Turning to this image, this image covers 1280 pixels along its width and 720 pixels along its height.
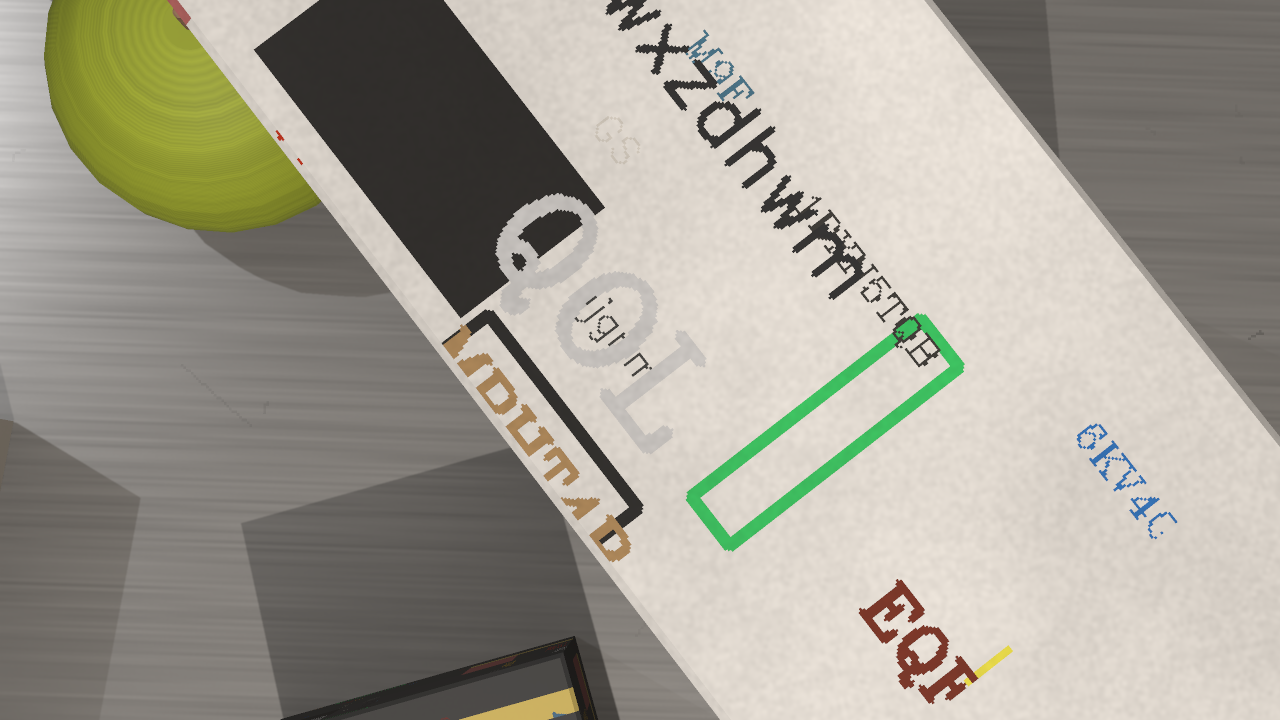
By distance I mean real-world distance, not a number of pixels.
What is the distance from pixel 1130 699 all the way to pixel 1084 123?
12.19 inches

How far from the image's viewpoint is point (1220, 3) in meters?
0.502

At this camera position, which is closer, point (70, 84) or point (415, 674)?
point (70, 84)

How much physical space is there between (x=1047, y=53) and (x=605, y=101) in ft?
1.011

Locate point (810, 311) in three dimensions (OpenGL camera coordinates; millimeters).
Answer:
(16, 4, -209)

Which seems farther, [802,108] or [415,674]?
[415,674]

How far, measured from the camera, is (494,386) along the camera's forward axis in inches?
8.21

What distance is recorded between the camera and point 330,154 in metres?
0.210

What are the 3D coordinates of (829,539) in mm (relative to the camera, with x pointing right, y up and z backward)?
(17, -16, -207)

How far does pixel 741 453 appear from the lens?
0.208 meters

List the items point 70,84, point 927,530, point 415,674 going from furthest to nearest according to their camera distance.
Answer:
point 415,674 > point 70,84 > point 927,530

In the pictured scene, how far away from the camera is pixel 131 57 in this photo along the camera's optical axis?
1.432 feet

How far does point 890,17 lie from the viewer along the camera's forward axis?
211 mm

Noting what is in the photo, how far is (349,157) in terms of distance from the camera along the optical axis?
0.689 feet

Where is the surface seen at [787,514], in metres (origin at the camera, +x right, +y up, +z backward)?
(0.014, -0.014, -0.207)

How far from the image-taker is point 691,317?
209 millimetres

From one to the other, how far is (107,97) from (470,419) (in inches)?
4.23

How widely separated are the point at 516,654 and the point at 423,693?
0.059 metres

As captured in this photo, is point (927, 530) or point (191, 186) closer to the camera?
point (927, 530)

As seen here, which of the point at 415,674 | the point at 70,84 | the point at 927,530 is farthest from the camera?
the point at 415,674

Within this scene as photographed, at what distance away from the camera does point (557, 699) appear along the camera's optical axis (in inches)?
16.46

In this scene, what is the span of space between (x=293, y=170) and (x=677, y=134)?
0.251 metres
